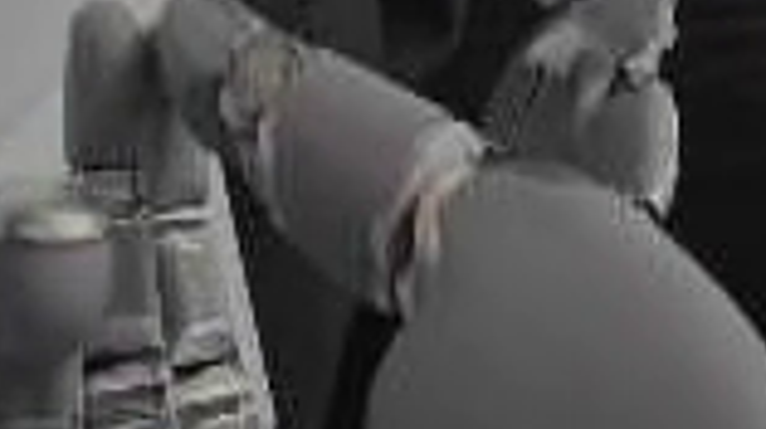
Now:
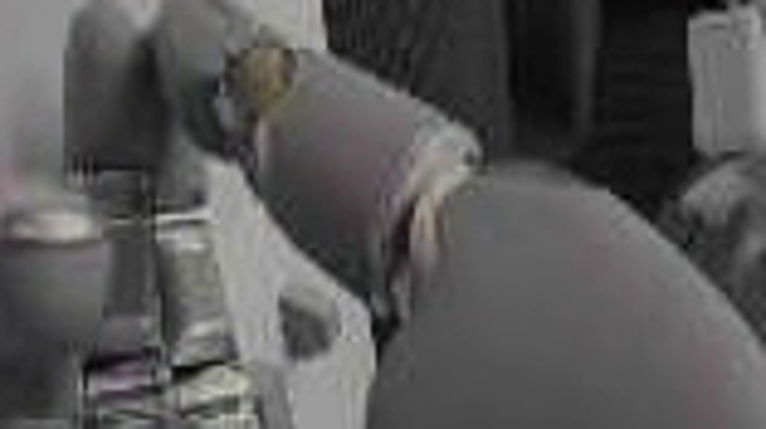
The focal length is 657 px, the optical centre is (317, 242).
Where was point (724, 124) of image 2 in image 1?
out of view
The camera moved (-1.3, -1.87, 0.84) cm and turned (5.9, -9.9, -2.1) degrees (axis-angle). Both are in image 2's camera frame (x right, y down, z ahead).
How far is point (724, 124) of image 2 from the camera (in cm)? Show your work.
In image 1: out of view, so can't triangulate
Depth ≈ 21.7 cm
